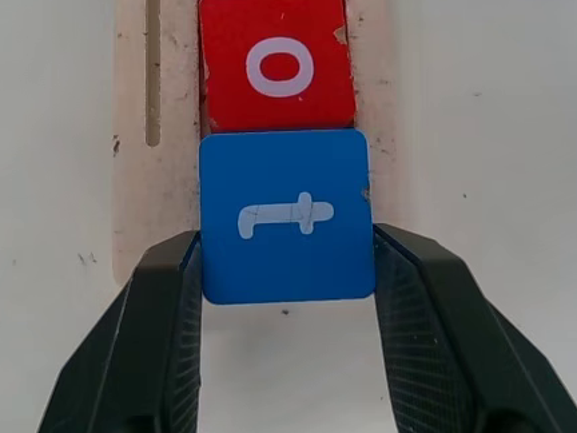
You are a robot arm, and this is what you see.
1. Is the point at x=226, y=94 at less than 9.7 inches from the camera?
yes
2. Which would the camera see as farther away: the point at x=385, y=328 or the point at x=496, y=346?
point at x=385, y=328
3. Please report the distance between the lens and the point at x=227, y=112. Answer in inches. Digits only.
4.0
